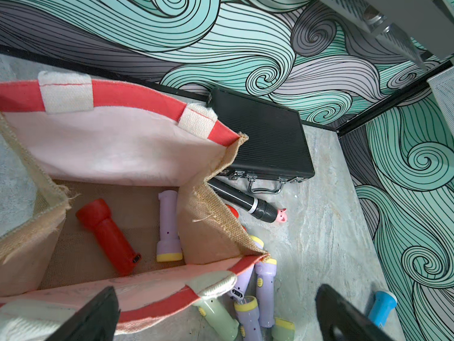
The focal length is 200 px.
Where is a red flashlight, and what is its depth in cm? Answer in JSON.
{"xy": [107, 236], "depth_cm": 32.1}
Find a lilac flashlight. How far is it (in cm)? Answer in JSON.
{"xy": [168, 229], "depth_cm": 36.6}
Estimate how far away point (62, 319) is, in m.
0.128
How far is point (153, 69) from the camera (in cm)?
49.3
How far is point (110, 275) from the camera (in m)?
0.327
